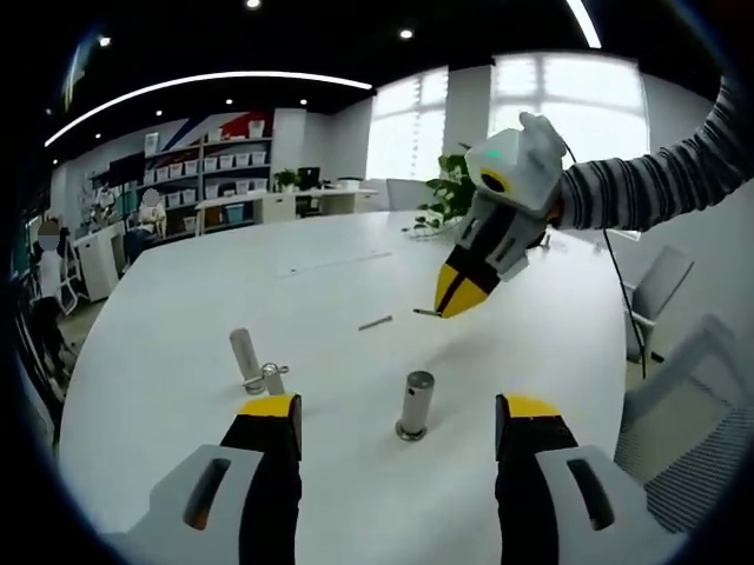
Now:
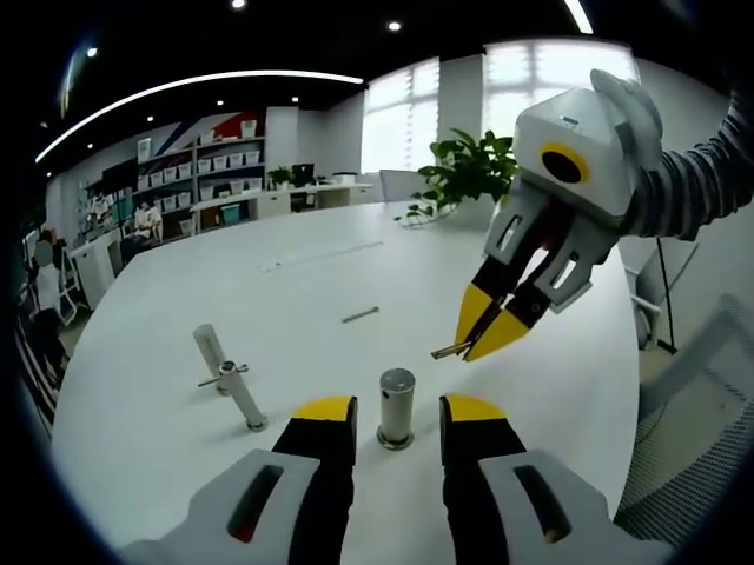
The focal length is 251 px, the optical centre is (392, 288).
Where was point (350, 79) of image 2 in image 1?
[359, 84]
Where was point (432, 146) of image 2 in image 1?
[440, 159]
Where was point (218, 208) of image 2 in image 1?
[222, 207]
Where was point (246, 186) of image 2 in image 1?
[252, 186]
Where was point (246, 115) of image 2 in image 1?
[254, 115]
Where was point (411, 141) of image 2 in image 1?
[417, 149]
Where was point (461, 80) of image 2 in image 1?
[469, 90]
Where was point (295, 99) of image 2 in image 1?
[303, 102]
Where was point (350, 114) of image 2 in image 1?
[357, 119]
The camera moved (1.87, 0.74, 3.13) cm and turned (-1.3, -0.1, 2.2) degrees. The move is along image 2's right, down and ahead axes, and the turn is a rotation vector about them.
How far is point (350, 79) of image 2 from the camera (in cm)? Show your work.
Same point in image 1: (359, 84)
Lens distortion: too large to triangulate
Depth ≈ 313.1 cm
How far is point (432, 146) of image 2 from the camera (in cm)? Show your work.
Same point in image 1: (440, 159)
Lens distortion: too large to triangulate
Depth ≈ 81.3 cm
